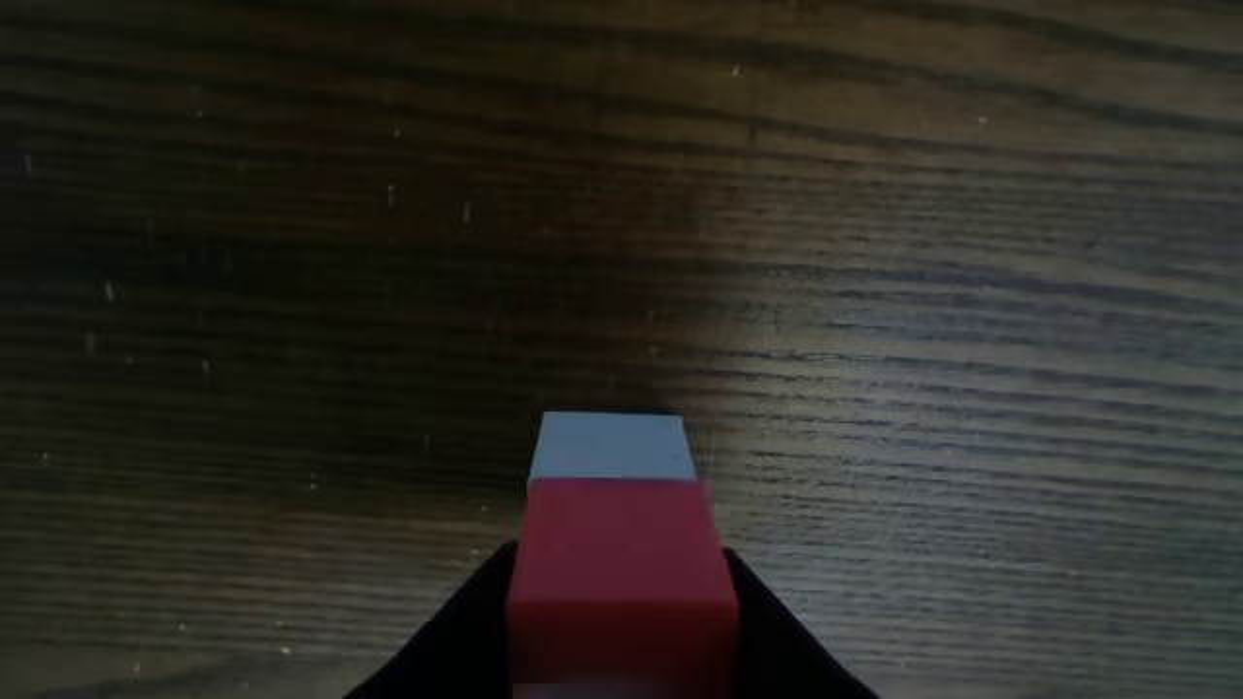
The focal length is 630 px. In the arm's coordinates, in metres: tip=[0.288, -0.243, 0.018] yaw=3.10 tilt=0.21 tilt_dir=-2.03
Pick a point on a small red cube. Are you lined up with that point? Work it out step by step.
Small red cube: at (624, 573)
Spot straight below the gripper: (606, 495)
Error right in the picture ≈ 0.001 m
Error up in the picture ≈ 0.016 m, ignoring height (the point only appears below the landing spot because of the viewpoint)
Picture right, in the arm's axes = (cos(yaw), sin(yaw)) = (cos(3.10), sin(3.10)) = (-0.999, 0.042)
Picture up, in the arm's axes = (-sin(yaw), cos(yaw)) = (-0.042, -0.999)
Move = error right * picture right + error up * picture up = 0.001 * (-0.999, 0.042) + 0.016 * (-0.042, -0.999) = (-0.002, -0.016) m
Goal = tip + move = (0.288, -0.243) + (-0.002, -0.016) = (0.286, -0.259) m
Distance to move = sqrt((-0.002)^2 + (-0.016)^2) = 0.016 m
Lined up (within 0.02 m)? 0.016 < 0.02, so yes
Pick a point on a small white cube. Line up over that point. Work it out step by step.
Small white cube: at (614, 445)
Spot straight below the gripper: (606, 495)
Error right in the picture ≈ 0.001 m
Error up in the picture ≈ 0.018 m
Picture right, in the arm's axes = (cos(yaw), sin(yaw)) = (cos(3.10), sin(3.10)) = (-0.999, 0.042)
Picture up, in the arm's axes = (-sin(yaw), cos(yaw)) = (-0.042, -0.999)
Move = error right * picture right + error up * picture up = 0.001 * (-0.999, 0.042) + 0.018 * (-0.042, -0.999) = (-0.002, -0.018) m
Goal = tip + move = (0.288, -0.243) + (-0.002, -0.018) = (0.286, -0.261) m
Distance to move = sqrt((-0.002)^2 + (-0.018)^2) = 0.018 m
Lined up before the move (within 0.02 m)? 0.018 < 0.02, so yes
